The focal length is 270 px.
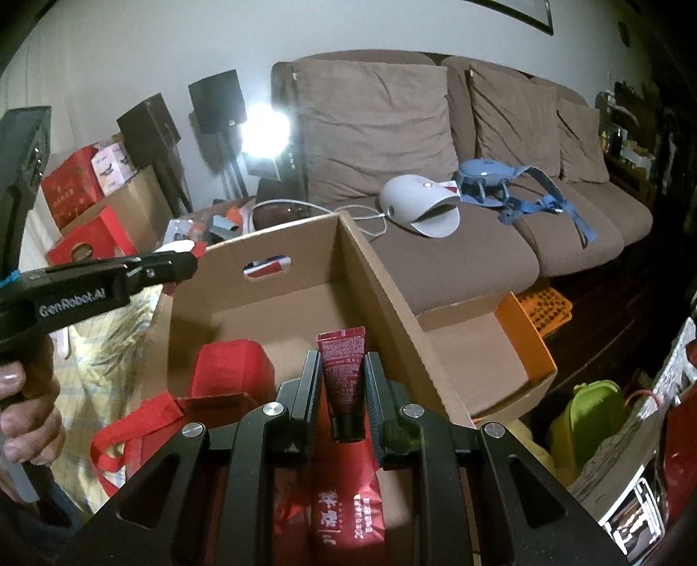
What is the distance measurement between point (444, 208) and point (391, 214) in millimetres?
144

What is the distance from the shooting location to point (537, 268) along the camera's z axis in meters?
0.60

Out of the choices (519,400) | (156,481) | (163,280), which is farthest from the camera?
(519,400)

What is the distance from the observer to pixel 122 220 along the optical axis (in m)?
0.66

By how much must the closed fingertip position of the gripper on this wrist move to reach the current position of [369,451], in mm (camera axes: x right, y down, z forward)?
(24, 110, 80)

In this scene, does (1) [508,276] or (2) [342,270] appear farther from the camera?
(1) [508,276]

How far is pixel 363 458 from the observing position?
20.2cm

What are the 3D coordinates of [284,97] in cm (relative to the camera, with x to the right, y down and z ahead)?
(-22.1, -73.6, 82.1)

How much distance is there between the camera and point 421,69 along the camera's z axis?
0.70m

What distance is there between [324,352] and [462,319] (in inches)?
23.13

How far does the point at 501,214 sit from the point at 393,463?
831 mm

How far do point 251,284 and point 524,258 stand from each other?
660mm

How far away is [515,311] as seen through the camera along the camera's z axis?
1.865 feet

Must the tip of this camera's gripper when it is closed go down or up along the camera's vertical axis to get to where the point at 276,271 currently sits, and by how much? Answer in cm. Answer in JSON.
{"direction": "up", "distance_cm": 6.1}

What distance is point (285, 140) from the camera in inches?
20.48

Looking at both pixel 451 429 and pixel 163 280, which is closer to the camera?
pixel 451 429

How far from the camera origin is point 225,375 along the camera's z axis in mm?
224

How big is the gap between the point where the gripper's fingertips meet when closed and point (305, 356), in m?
0.20

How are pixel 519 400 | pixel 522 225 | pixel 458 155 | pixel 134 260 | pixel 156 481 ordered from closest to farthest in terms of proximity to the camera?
pixel 156 481, pixel 134 260, pixel 519 400, pixel 522 225, pixel 458 155

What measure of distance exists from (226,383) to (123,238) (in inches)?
32.04

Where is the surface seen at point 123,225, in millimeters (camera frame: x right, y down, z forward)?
(-750, -217, 672)

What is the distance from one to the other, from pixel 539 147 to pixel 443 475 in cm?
133.6

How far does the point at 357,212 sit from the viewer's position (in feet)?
2.44

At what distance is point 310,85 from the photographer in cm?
68.9

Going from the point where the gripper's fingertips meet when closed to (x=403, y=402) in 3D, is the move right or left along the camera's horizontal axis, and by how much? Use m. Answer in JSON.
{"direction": "right", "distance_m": 0.021}

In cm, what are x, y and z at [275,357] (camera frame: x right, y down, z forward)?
(-8.2, 8.5, 31.9)

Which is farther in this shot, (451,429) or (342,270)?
(342,270)
